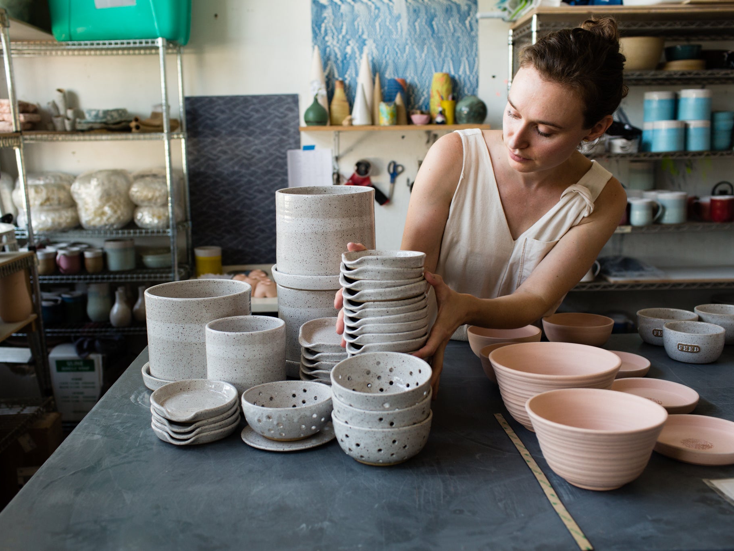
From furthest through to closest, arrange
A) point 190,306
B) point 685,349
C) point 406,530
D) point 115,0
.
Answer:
1. point 115,0
2. point 685,349
3. point 190,306
4. point 406,530

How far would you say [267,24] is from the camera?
3.60 meters

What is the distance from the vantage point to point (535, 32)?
3.21 meters

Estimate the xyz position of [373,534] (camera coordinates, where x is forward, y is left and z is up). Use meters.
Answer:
(0.92, -0.01, -0.39)

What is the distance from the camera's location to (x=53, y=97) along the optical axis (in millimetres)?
3621

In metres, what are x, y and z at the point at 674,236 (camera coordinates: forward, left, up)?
(3.87, -1.93, 0.24)

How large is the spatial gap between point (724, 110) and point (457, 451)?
3543mm

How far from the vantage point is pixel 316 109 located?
343cm

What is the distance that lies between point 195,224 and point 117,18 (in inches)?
47.9

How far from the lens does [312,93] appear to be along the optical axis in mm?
3601

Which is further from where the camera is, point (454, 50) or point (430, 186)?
point (454, 50)

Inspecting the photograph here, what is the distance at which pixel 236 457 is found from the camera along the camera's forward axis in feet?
3.73

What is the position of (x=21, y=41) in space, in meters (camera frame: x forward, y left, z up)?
(3.36, 1.92, 1.30)

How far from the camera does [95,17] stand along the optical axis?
3217 mm

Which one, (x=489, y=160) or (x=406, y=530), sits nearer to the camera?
(x=406, y=530)

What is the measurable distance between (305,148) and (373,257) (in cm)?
268

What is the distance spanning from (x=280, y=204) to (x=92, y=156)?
2717mm

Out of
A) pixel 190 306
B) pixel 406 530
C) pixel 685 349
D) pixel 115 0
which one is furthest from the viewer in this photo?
pixel 115 0

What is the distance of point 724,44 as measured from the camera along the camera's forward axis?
12.2ft

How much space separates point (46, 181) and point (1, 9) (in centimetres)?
100

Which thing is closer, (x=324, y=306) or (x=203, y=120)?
(x=324, y=306)

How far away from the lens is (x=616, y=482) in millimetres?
997

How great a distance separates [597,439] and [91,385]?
3.08m
